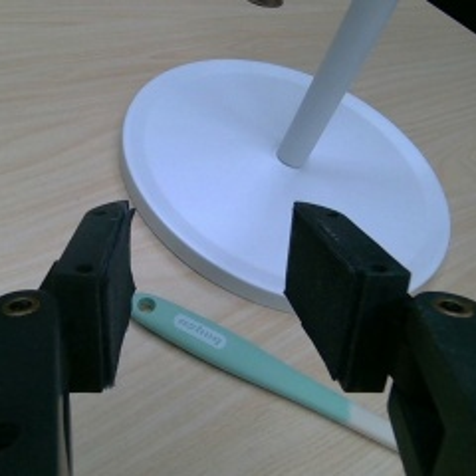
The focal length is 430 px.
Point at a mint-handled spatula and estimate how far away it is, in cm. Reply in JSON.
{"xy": [183, 328], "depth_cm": 18.7}
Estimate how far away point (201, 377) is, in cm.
18.4
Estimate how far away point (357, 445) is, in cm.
18.1
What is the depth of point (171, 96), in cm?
28.1
